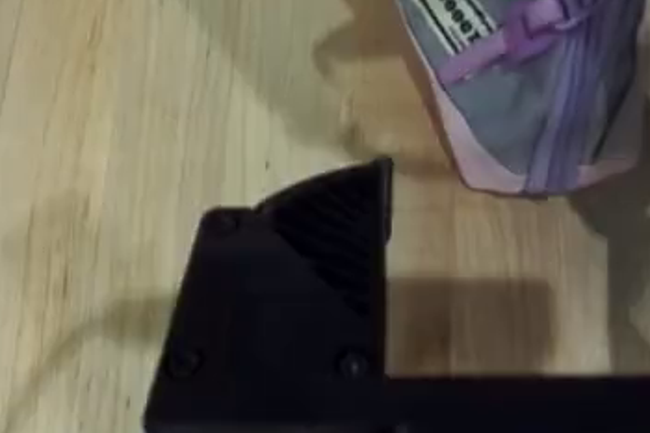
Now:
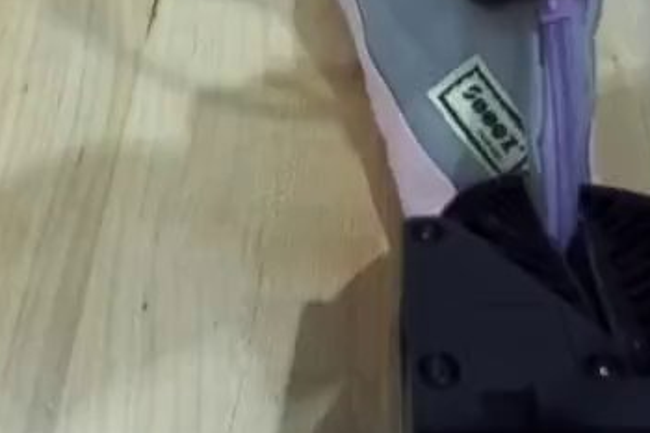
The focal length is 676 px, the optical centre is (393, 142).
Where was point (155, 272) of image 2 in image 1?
[272, 139]
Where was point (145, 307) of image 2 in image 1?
[268, 166]
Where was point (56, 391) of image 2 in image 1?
hidden
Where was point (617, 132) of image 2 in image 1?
out of view
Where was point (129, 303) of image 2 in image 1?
[256, 164]
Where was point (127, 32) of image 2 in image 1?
out of view
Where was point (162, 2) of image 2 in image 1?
out of view
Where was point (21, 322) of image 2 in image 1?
[184, 181]
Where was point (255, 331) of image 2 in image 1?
hidden
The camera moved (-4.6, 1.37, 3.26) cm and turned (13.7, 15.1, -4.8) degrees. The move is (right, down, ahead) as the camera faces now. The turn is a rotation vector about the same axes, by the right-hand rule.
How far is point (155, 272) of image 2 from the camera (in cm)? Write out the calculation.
Same point in image 1: (272, 139)
Lens distortion: small
With the camera's turn undone = (272, 139) rotated by (-13.7, -15.1, 4.8) degrees = (61, 292)
Parallax in x = 61 - 155 = -94 px
Pixels from centre = 61 - 393 = -332 px
Depth = (focal length * move right - pixels from centre * move ahead) / parallax = (676 * (-4.6) - (-332) * 3.26) / (-94) = (-3109.6 - (-1082.32)) / (-94) = -2027.28 / (-94) = 21.6 cm
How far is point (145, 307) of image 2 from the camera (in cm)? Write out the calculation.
Same point in image 1: (268, 166)
Lens distortion: small
With the camera's turn undone = (268, 166) rotated by (-13.7, -15.1, 4.8) degrees = (50, 323)
Parallax in x = 50 - 145 = -95 px
Pixels from centre = 50 - 393 = -343 px
Depth = (focal length * move right - pixels from centre * move ahead) / parallax = (676 * (-4.6) - (-343) * 3.26) / (-95) = (-3109.6 - (-1118.18)) / (-95) = -1991.42 / (-95) = 21.0 cm
